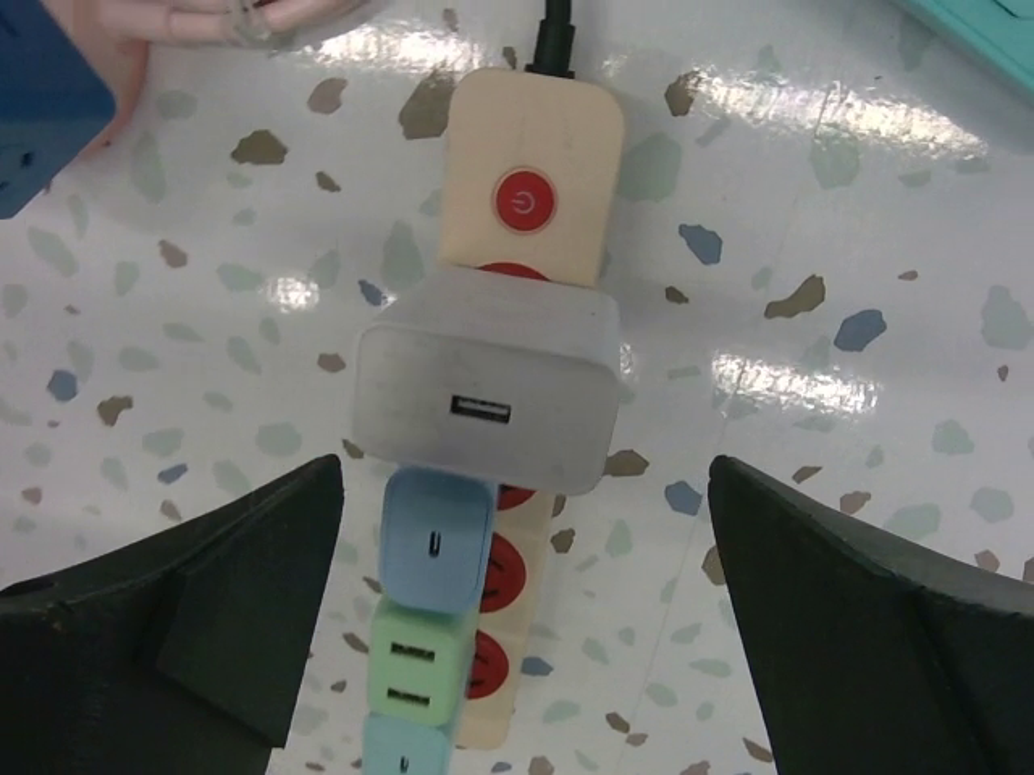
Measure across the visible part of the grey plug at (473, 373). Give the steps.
Actual size ≈ 5.3 cm
Edges: (355, 354), (618, 398)
Size in pixels = sqrt((618 - 355)^2 + (398 - 354)^2) = 267 px
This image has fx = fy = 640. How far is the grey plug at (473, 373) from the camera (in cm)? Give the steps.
Depth = focal length * actual size / size in pixels = 640 * 5.3 / 267 = 12.7 cm
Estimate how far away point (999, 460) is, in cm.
20.7
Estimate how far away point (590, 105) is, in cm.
15.5
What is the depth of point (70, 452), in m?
0.265
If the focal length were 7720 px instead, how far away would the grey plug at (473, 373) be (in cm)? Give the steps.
Depth = focal length * actual size / size in pixels = 7720 * 5.3 / 267 = 153.2 cm
